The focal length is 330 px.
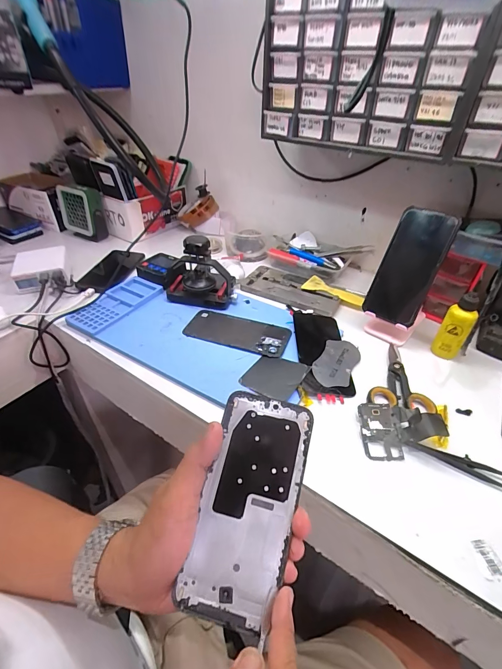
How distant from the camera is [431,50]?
1.269ft

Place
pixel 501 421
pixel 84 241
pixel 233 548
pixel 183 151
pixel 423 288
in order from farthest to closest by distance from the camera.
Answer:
pixel 183 151, pixel 84 241, pixel 423 288, pixel 501 421, pixel 233 548

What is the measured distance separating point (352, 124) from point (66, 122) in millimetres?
823

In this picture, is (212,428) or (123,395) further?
(123,395)

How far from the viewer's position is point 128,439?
76.4cm

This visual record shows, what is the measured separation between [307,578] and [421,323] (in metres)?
0.805

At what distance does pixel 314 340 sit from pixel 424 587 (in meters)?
0.296

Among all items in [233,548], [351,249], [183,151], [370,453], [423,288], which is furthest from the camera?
[183,151]

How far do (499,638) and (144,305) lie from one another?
563 millimetres

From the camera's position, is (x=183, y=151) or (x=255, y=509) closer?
(x=255, y=509)

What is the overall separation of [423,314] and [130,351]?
1.574 ft

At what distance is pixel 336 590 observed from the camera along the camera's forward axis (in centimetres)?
88.5

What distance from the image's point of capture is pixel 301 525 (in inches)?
9.57

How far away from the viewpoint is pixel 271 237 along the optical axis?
0.727 meters

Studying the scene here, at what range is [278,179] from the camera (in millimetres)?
709

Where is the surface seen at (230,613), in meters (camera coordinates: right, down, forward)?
(-0.015, 0.195, 0.231)

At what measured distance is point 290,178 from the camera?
692mm

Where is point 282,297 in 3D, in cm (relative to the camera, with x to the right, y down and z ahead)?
(5.6, -6.5, 58.8)

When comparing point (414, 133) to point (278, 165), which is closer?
point (414, 133)

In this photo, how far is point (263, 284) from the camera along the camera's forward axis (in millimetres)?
618

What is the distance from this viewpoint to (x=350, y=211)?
2.118 feet

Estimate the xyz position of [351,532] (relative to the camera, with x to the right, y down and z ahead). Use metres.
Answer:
(0.098, 0.194, 0.323)

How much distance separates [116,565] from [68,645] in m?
0.070
